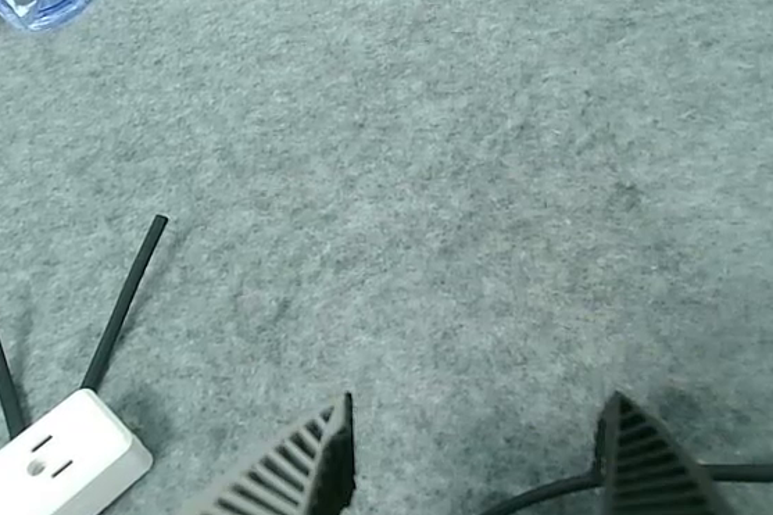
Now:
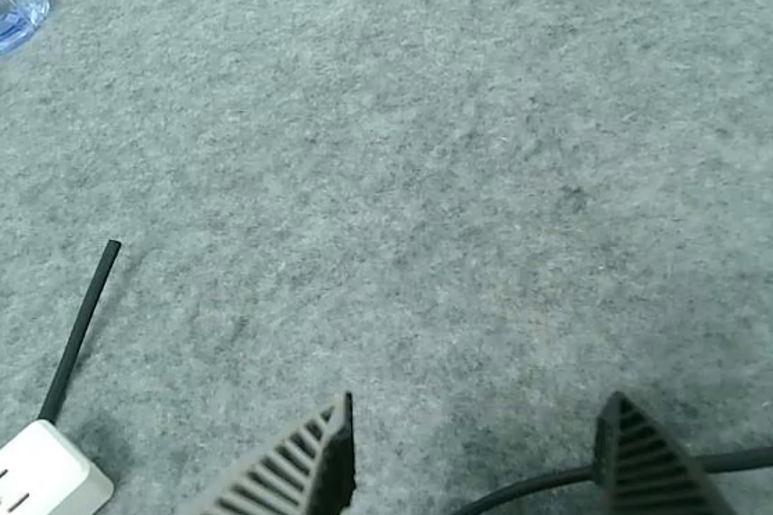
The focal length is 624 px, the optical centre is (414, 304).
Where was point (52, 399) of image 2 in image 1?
[94, 369]
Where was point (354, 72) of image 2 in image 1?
[405, 58]
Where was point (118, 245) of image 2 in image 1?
[165, 220]
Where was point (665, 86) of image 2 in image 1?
[726, 85]
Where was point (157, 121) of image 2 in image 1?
[205, 99]
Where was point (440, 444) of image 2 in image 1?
[481, 437]
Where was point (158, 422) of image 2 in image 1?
[199, 398]
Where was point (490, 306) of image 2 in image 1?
[537, 300]
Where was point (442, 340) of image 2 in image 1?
[486, 332]
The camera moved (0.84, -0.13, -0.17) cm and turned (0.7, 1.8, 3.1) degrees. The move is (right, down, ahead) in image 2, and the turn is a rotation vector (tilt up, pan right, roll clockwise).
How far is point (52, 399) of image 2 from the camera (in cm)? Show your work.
In image 1: (94, 369)
Lens distortion: small
Without the rotation = (94, 369) rotated by (-0.7, -1.8, -3.1) degrees = (73, 396)
Parallax in x = 73 - 52 = 21 px
Pixels from centre = 73 - 414 = -341 px
Depth = (focal length · move right - pixels from centre · move ahead) / parallax = (624 · 0.84 - (-341) · (-0.17)) / 21 = (524.16 - 57.97) / 21 = 466.19 / 21 = 22.2 cm
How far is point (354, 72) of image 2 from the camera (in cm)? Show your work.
In image 1: (405, 58)
Lens distortion: small
Without the rotation = (405, 58) rotated by (-0.7, -1.8, -3.1) degrees = (372, 68)
Parallax in x = 372 - 354 = 18 px
Pixels from centre = 372 - 414 = -42 px
Depth = (focal length · move right - pixels from centre · move ahead) / parallax = (624 · 0.84 - (-42) · (-0.17)) / 18 = (524.16 - 7.14) / 18 = 517.02 / 18 = 28.7 cm
